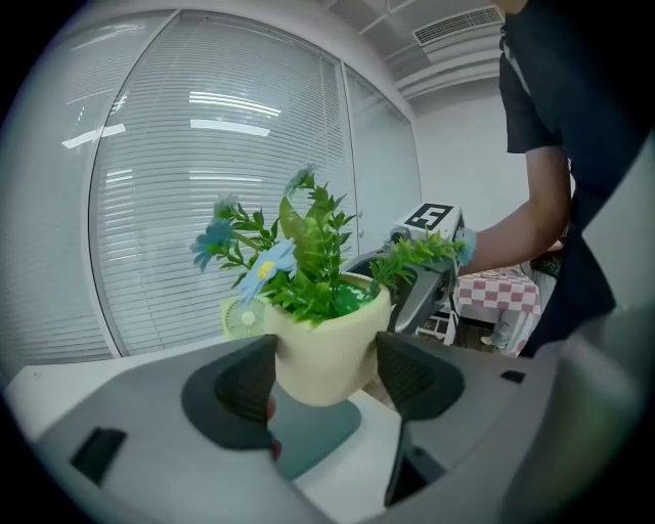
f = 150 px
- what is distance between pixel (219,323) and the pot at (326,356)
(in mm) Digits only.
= 455
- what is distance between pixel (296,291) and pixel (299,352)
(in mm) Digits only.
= 36
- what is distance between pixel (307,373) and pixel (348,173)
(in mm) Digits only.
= 673
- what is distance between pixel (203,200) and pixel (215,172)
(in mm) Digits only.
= 81
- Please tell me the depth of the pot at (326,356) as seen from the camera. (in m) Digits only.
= 0.077
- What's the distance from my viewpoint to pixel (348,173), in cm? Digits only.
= 58.0
